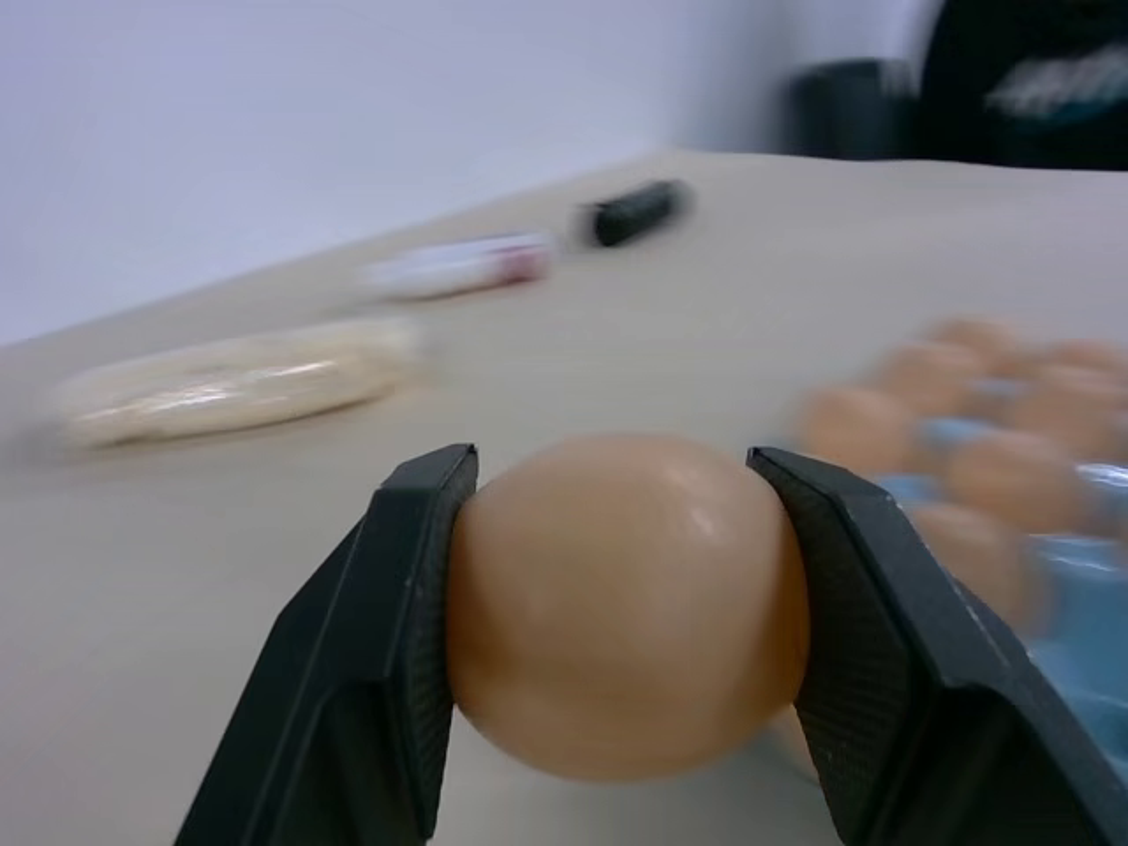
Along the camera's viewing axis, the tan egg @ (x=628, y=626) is 7 cm out.
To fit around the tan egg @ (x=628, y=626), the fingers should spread 4 cm.
